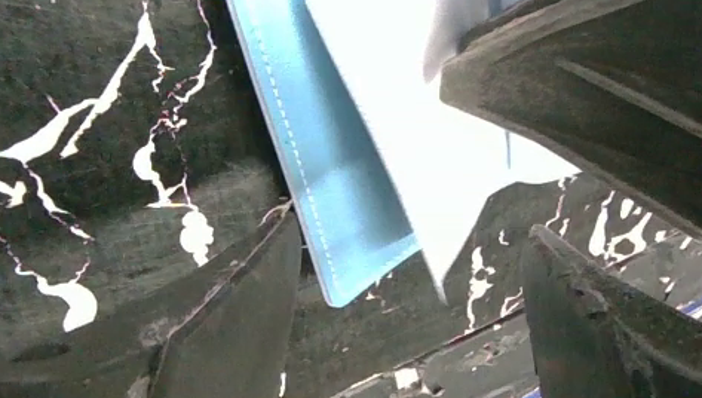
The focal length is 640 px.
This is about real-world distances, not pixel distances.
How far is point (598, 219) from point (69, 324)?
199 millimetres

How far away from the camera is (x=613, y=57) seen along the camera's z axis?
0.430ft

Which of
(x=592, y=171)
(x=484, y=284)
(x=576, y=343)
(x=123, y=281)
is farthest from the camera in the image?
(x=484, y=284)

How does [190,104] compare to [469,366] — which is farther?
[469,366]

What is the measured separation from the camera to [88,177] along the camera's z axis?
0.507ft

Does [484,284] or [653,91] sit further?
[484,284]

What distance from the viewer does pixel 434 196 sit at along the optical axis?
190 mm

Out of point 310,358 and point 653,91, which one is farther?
point 310,358

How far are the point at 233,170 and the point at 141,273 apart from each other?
3.6 cm

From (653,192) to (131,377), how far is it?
11.6cm

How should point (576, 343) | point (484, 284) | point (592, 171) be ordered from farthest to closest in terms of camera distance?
point (484, 284)
point (592, 171)
point (576, 343)

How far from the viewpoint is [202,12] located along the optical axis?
14.5 cm

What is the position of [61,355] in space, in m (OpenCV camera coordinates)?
(-0.032, 0.017, 0.076)

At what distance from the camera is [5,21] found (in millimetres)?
129

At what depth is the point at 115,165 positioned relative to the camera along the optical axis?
0.156 meters

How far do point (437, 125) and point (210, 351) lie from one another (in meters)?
0.107

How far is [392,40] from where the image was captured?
6.32 inches

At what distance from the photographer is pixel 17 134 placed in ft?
0.467

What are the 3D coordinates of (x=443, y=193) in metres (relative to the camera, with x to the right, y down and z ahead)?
(0.028, -0.002, 0.193)

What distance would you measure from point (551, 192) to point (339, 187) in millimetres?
100

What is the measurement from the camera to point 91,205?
159mm

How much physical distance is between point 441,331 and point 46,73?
170 mm

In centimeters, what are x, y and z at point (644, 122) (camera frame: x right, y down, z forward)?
(6.6, -1.7, 13.7)
